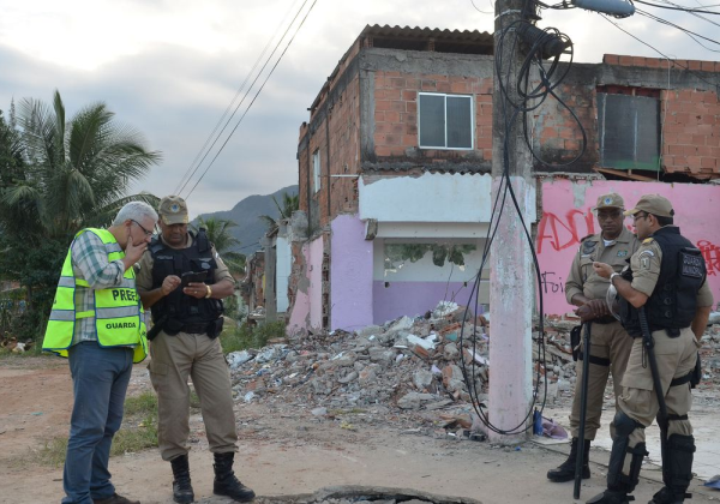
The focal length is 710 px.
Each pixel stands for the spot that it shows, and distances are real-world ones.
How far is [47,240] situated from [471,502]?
1851 cm

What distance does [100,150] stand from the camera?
2059 cm

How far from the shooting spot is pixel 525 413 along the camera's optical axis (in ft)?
19.0

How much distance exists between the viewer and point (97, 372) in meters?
3.96

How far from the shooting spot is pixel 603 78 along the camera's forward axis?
49.6 ft

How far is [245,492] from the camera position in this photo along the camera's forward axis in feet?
14.3

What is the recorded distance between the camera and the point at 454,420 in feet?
21.7

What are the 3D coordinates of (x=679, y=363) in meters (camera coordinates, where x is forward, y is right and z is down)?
(4.14, 1.86, 0.64)

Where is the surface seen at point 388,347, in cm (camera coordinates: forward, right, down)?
(1106, 44, 148)

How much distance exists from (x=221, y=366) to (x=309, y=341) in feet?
30.5

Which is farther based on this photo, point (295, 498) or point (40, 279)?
point (40, 279)

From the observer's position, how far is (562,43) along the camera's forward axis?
5.89 metres

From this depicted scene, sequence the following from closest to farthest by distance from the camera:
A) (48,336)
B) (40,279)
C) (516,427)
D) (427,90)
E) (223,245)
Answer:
1. (48,336)
2. (516,427)
3. (427,90)
4. (40,279)
5. (223,245)

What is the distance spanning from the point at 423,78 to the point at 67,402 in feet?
29.6

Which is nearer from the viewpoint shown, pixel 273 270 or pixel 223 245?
pixel 273 270

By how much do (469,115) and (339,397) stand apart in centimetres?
780

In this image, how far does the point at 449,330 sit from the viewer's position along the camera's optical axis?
36.5ft

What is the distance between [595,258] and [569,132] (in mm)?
10819

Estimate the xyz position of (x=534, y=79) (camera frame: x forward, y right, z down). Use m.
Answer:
(14.65, 3.59, -3.54)

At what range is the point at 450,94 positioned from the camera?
14.7 meters

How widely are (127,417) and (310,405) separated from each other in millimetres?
2202

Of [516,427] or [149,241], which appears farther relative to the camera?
[516,427]

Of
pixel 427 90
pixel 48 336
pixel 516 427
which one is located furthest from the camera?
pixel 427 90
